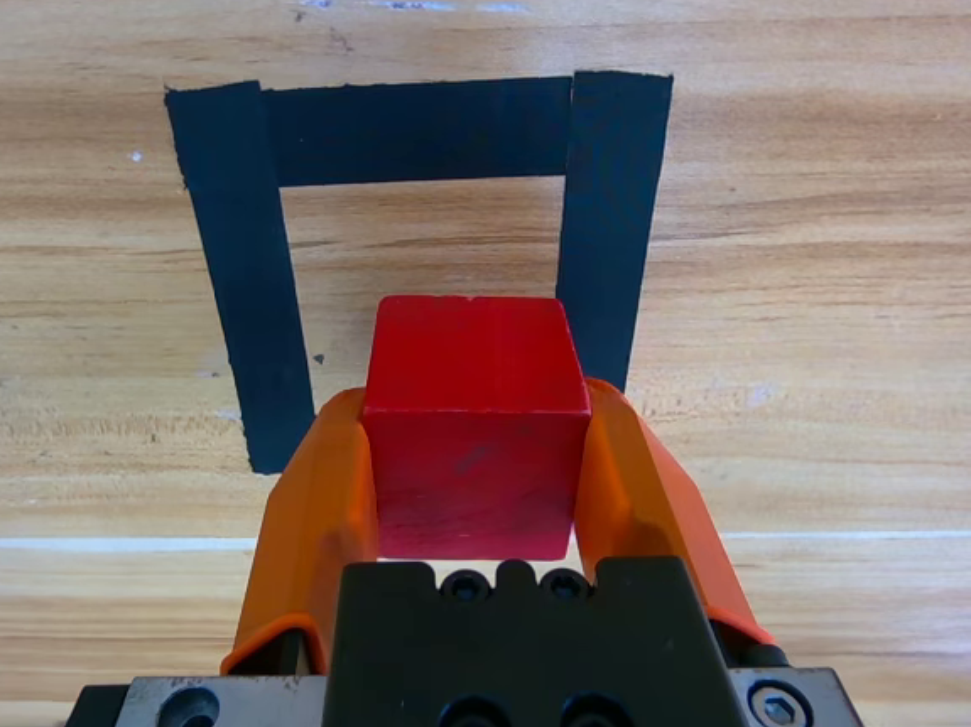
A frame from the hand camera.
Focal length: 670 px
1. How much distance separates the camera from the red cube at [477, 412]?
around 0.114 m
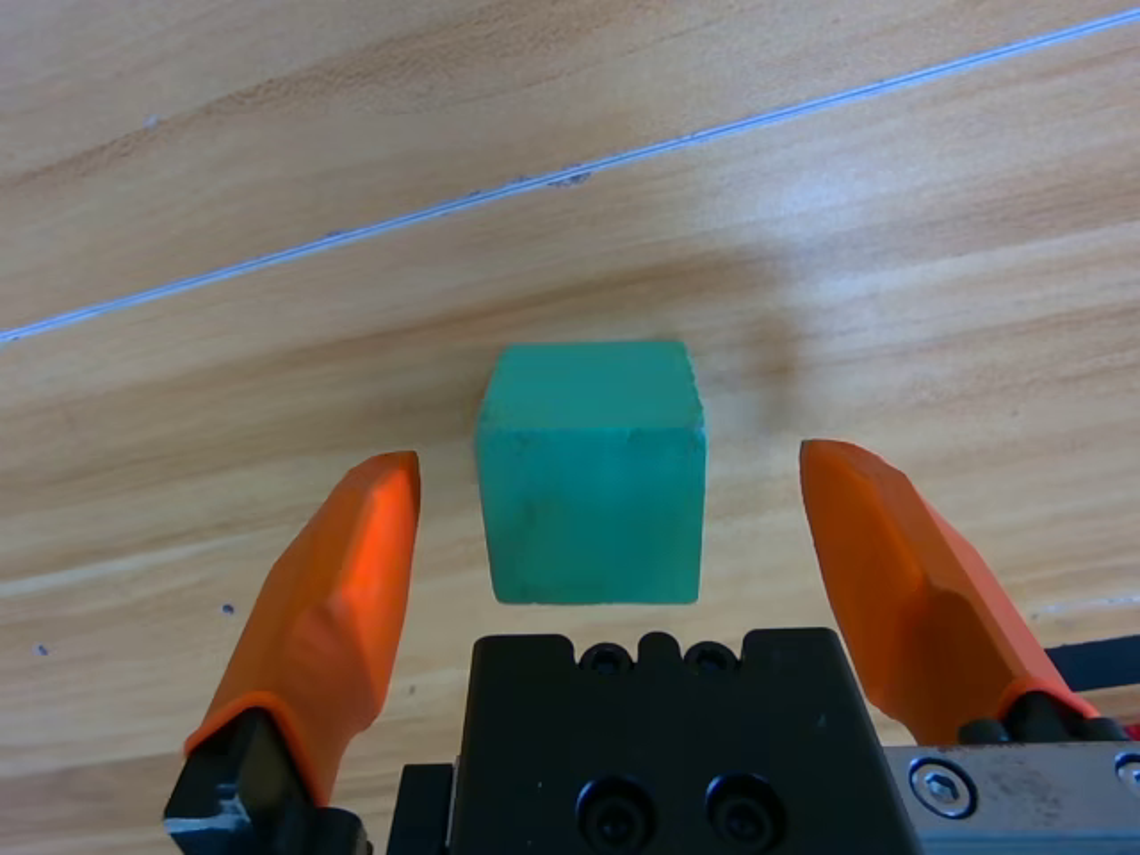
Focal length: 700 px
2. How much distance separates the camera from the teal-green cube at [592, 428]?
around 0.120 m
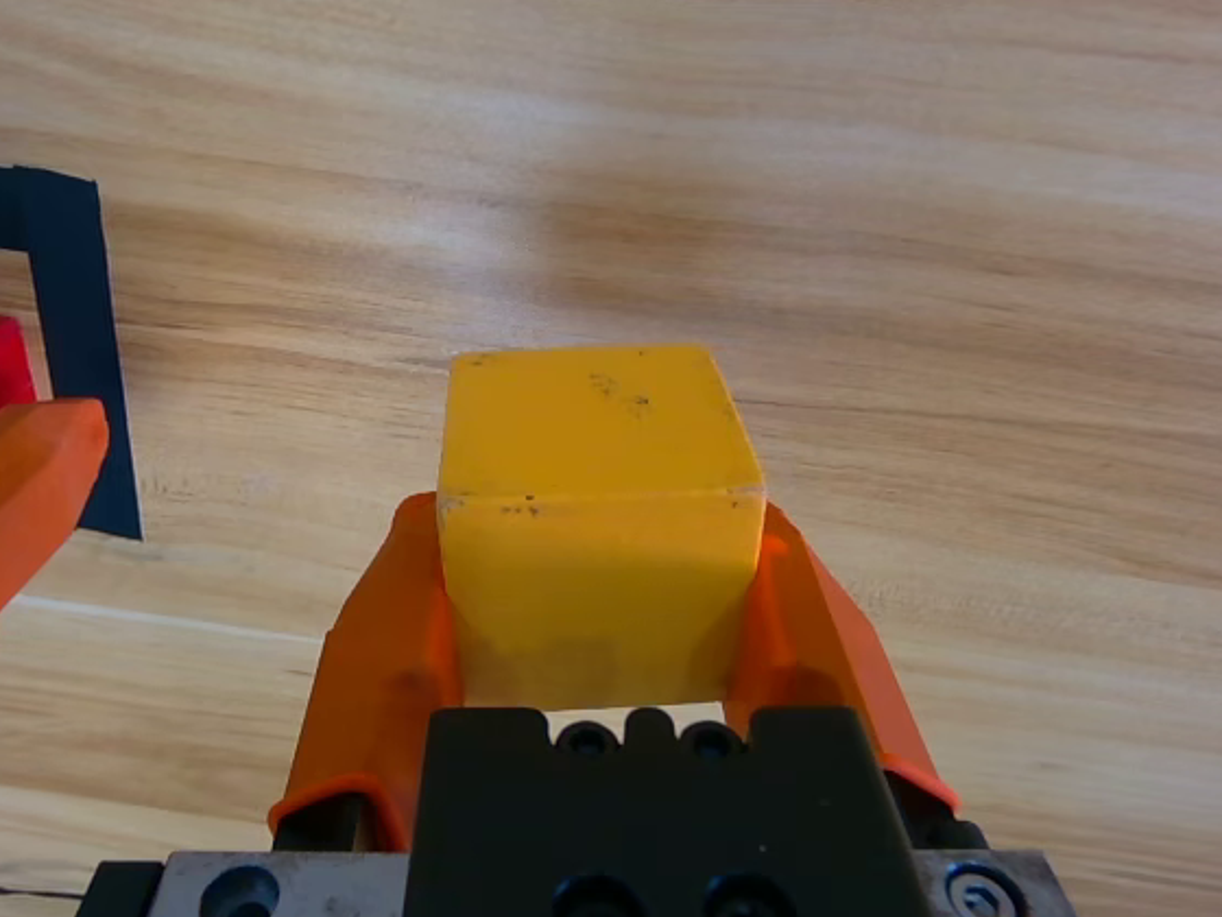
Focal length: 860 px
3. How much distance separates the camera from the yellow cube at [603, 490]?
around 0.111 m
